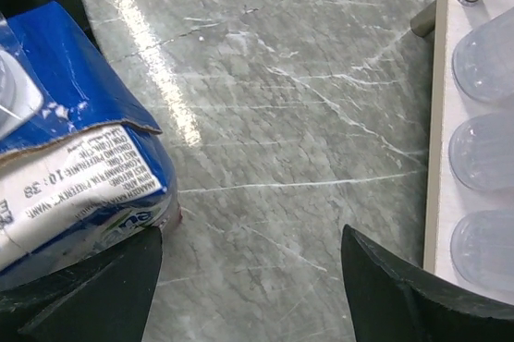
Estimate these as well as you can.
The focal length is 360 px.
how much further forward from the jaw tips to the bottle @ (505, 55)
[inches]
7.0
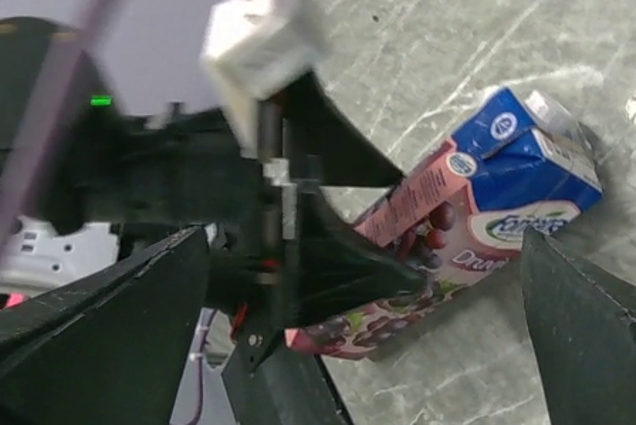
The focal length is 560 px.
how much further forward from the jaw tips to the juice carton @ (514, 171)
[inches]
4.3
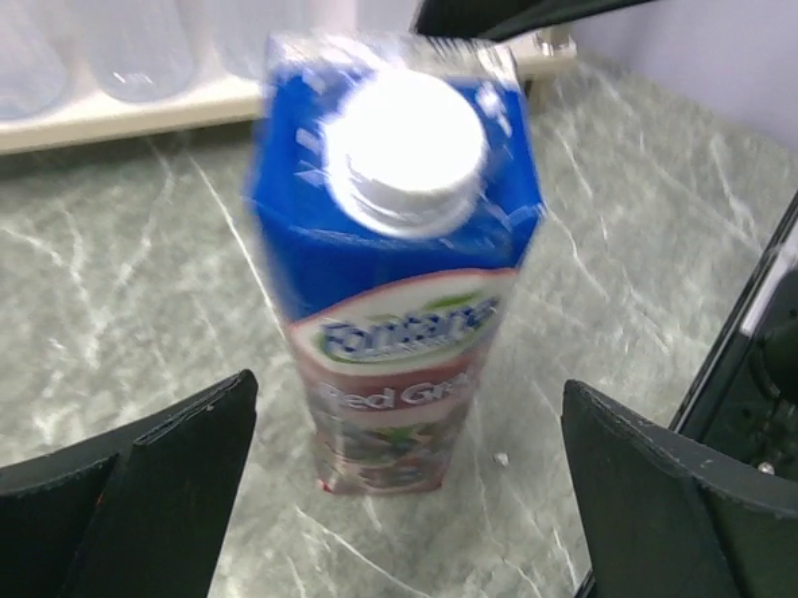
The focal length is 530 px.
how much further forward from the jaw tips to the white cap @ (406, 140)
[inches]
0.5
